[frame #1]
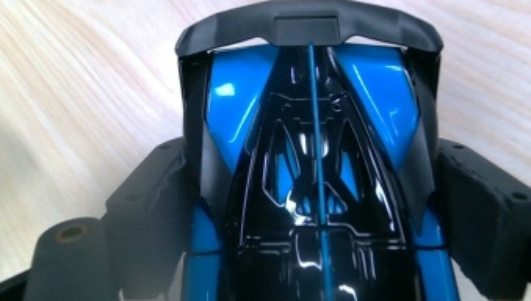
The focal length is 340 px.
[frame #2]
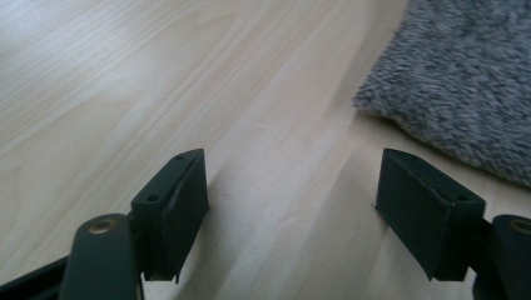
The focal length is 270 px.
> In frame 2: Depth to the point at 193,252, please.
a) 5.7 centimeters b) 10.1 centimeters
b) 10.1 centimeters
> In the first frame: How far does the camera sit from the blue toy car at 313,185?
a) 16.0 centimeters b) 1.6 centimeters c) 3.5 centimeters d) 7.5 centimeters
d) 7.5 centimeters
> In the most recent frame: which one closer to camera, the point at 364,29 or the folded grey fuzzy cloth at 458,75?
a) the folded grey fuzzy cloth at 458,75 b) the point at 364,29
a) the folded grey fuzzy cloth at 458,75
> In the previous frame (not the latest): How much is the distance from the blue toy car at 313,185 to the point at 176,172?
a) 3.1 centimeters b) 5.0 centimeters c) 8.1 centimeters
a) 3.1 centimeters
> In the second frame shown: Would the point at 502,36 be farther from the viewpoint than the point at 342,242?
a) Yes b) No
a) Yes
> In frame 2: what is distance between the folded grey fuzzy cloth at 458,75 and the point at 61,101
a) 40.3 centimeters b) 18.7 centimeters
b) 18.7 centimeters
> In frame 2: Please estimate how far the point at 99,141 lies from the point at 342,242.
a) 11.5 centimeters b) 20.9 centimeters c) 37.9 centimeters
a) 11.5 centimeters
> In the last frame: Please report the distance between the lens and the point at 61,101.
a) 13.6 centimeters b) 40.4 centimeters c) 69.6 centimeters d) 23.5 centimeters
a) 13.6 centimeters
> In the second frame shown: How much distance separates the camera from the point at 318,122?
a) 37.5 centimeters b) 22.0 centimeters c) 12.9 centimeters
c) 12.9 centimeters
